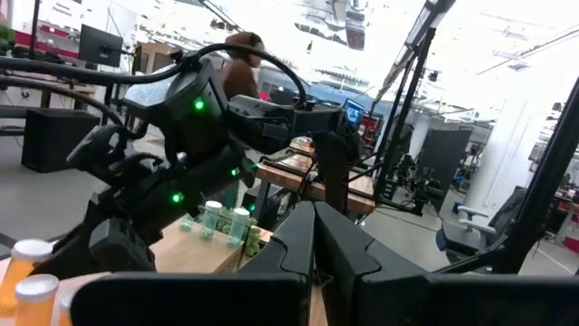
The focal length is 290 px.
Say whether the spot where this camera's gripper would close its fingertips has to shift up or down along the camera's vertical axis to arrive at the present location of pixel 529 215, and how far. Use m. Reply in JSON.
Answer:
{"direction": "down", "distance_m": 0.081}

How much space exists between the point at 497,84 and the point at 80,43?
5492 mm

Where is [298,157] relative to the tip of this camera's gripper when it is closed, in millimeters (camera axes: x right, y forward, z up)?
(49, 2163, 82)

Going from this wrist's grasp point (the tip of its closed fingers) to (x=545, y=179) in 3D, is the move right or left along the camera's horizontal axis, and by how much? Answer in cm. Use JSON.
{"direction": "right", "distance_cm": 48.9}

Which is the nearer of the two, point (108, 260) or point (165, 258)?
point (108, 260)

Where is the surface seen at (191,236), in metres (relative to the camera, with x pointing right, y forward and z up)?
(-0.166, 0.485, -0.119)

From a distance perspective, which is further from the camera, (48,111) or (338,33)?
(338,33)

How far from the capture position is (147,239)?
27.3 centimetres

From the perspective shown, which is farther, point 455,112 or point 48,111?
point 455,112

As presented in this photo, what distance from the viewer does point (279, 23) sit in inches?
190.12

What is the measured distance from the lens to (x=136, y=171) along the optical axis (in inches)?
10.59

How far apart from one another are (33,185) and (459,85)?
527.4cm

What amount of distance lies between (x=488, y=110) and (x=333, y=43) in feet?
8.431

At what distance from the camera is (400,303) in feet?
0.140

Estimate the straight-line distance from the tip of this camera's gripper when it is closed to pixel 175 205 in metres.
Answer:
0.197

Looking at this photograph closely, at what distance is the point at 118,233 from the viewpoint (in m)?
0.239

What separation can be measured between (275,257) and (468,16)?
4429mm

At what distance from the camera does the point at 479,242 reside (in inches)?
88.61

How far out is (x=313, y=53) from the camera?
476.6cm

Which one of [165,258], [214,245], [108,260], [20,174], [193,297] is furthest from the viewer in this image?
[20,174]

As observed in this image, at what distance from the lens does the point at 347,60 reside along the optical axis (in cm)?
465.9

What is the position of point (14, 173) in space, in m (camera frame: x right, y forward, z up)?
(-2.407, 2.516, -0.071)

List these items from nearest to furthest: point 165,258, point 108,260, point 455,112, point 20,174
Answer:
point 108,260 < point 165,258 < point 20,174 < point 455,112

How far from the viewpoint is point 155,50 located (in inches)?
185.32

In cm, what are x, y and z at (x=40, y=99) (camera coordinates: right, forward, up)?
(-277.9, 320.6, 73.1)

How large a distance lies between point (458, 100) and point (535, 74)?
3.077 feet

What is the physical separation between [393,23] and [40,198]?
4544 mm
